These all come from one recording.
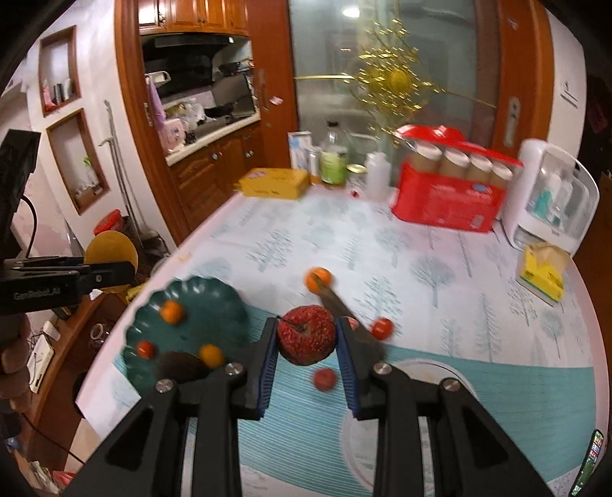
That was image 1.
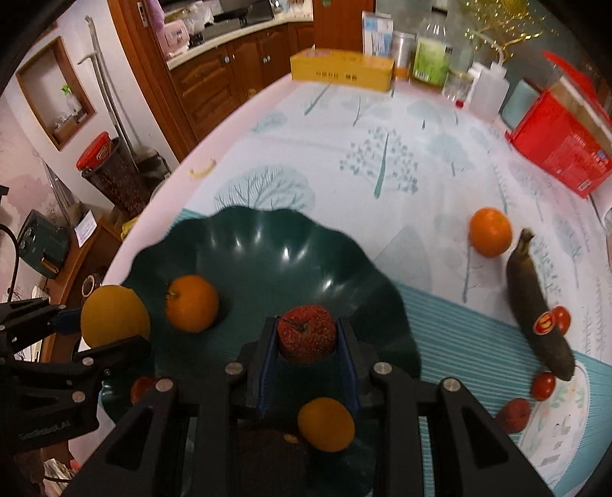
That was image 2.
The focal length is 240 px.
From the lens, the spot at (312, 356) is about 11 centimeters away.
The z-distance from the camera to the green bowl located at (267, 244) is 17 centimeters.
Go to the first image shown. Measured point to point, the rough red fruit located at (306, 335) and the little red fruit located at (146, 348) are 33 centimeters apart.
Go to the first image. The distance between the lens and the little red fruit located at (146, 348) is 29 centimeters.
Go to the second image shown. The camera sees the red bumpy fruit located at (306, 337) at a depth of 11 centimeters.
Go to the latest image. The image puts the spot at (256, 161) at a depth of 23 centimeters.
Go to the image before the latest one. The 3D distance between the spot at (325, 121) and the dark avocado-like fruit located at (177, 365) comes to 71 centimeters.
